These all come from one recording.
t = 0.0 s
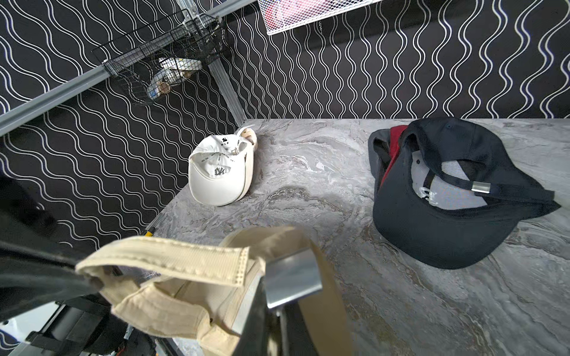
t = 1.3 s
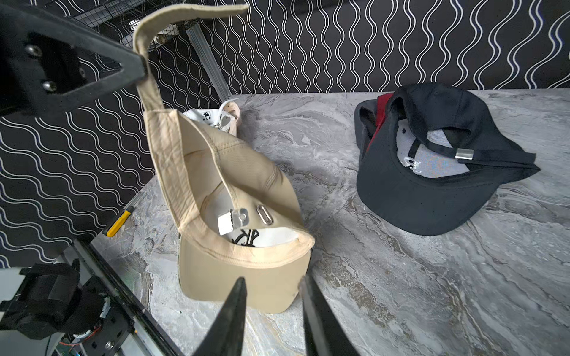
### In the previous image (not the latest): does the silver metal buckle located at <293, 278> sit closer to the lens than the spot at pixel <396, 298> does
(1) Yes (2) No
(1)

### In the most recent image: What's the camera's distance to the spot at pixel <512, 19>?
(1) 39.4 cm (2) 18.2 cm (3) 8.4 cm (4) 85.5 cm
(1)

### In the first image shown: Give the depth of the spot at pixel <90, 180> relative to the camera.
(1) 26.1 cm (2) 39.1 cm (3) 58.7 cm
(3)

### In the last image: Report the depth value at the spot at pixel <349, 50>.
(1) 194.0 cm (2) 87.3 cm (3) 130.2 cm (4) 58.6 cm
(4)

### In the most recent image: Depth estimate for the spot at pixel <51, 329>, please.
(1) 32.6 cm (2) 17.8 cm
(1)

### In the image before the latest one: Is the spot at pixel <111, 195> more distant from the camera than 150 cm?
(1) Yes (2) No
(2)

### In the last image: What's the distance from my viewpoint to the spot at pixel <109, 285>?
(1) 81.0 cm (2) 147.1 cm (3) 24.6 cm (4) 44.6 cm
(4)

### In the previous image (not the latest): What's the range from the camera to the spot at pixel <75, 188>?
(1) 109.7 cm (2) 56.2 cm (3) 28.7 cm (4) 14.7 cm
(2)

